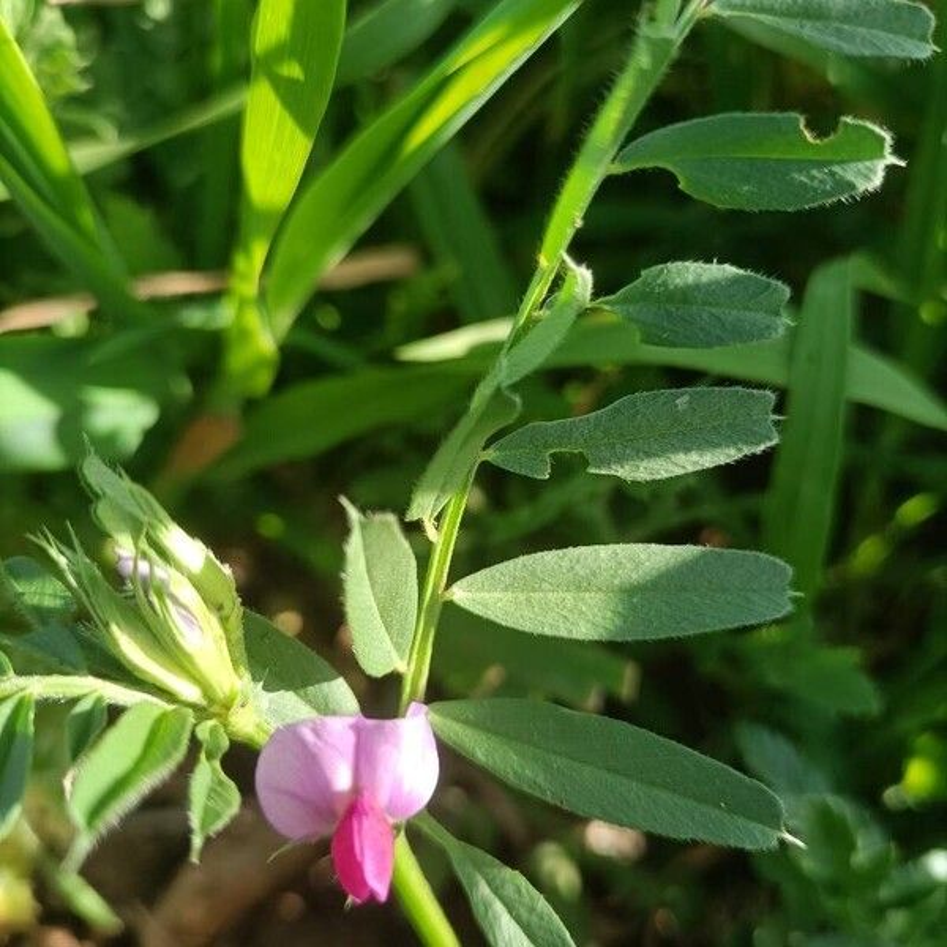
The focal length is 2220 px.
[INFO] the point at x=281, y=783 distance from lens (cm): 14.1
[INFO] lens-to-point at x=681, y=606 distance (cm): 15.0
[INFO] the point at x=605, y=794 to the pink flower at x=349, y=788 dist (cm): 1.9
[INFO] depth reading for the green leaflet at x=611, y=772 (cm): 15.2
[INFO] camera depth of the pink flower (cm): 14.1
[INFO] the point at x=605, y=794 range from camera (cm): 15.1
